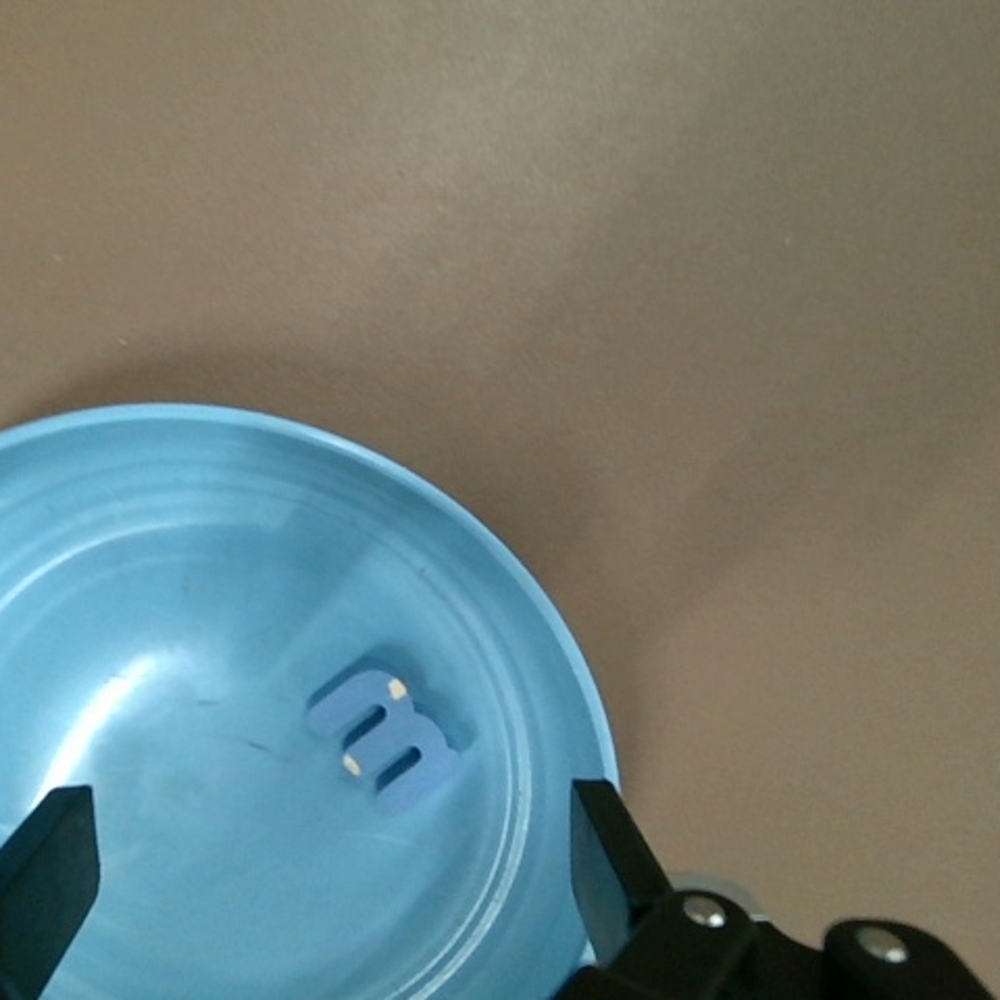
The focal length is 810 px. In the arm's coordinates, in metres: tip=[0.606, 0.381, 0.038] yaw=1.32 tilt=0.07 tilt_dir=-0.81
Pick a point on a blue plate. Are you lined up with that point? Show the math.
Blue plate: pixel (328, 713)
Going straight down, the gripper lands at: (344, 728)
Gap right in the picture ≈ -0.004 m
Gap up in the picture ≈ 0.004 m
Picture right, in the arm's axes = (cos(yaw), sin(yaw)) = (cos(1.32), sin(1.32)) = (0.248, 0.969)
Picture up, in the arm's axes = (-sin(yaw), cos(yaw)) = (-0.969, 0.248)
Move = gap right · picture right + gap up · picture up = -0.004 · (0.248, 0.969) + 0.004 · (-0.969, 0.248) = (-0.005, -0.003) m
New position = tip + move = (0.606, 0.381) + (-0.005, -0.003) = (0.601, 0.378) m
Length of the move = √((-0.005)² + (-0.003)²) = 0.006 m
Lined up (within 0.02 m)? 0.006 < 0.02, so yes
